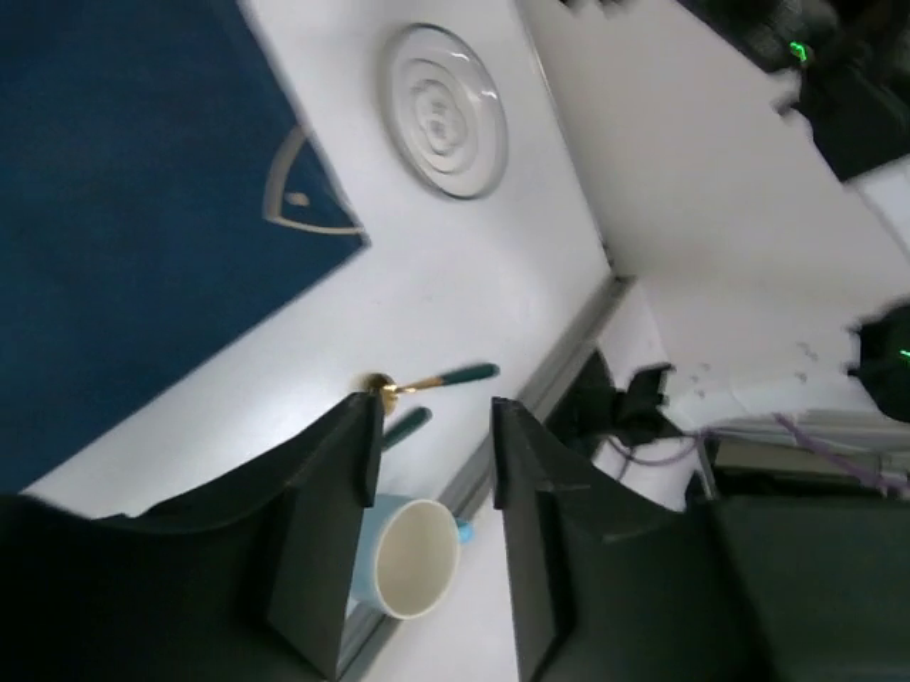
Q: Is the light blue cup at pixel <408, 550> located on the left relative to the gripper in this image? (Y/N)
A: Y.
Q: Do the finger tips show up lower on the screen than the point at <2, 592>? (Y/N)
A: N.
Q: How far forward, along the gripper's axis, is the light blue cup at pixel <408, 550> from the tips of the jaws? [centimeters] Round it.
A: 7 centimeters from the fingertips.
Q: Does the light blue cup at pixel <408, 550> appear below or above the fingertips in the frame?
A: The light blue cup at pixel <408, 550> appears below the fingertips in the frame.
